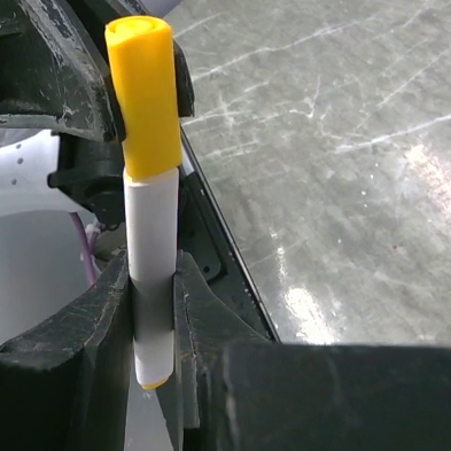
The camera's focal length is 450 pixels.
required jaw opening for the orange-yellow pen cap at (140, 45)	1.1 centimeters.
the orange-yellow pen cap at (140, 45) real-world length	3.1 centimeters.
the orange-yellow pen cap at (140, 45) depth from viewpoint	7.9 centimeters.
